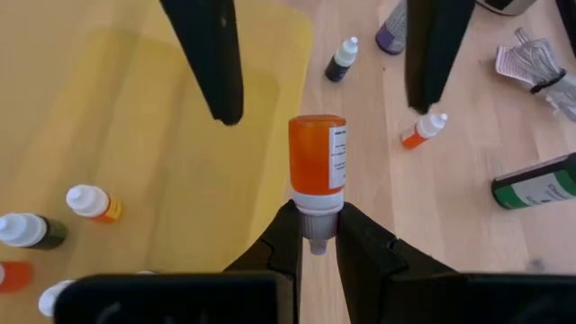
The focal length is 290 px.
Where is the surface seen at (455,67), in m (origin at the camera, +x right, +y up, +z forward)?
(0.192, 0.110, 0.333)

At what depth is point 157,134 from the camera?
0.222 meters

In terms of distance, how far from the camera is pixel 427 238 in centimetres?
24.8

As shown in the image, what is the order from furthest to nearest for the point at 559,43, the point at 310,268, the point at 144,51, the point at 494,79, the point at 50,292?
the point at 559,43
the point at 494,79
the point at 144,51
the point at 310,268
the point at 50,292

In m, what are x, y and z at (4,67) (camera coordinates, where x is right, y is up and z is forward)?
(-0.209, 0.071, 0.212)

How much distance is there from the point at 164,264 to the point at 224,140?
10.0 centimetres

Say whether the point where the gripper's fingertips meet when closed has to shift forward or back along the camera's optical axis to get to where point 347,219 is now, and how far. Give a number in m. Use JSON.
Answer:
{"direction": "back", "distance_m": 0.021}

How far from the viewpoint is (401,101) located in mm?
296

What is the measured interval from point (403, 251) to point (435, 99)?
0.042 m

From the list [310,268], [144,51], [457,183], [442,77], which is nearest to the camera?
[442,77]

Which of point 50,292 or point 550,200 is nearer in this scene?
point 50,292

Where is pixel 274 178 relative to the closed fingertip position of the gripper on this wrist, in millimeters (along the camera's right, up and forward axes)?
(-22, 6, 123)

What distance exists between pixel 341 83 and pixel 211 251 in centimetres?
19.3

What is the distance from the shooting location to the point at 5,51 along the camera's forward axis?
21.6 centimetres

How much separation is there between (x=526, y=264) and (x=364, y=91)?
0.719 ft

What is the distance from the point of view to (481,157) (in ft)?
0.974

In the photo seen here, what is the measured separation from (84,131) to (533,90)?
468mm

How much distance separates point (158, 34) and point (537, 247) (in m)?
0.402

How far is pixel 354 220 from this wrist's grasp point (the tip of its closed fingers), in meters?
0.024

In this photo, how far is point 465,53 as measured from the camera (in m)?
0.346

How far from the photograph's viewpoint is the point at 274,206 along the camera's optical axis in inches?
8.85

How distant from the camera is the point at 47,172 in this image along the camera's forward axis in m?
0.195

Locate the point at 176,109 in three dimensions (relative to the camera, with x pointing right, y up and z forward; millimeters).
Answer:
(-91, 43, 233)

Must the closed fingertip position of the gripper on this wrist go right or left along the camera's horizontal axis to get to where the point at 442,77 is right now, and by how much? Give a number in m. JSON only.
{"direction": "right", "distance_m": 0.029}

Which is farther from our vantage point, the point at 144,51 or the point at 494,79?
the point at 494,79

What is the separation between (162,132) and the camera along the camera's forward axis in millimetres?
223

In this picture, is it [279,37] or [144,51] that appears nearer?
[144,51]
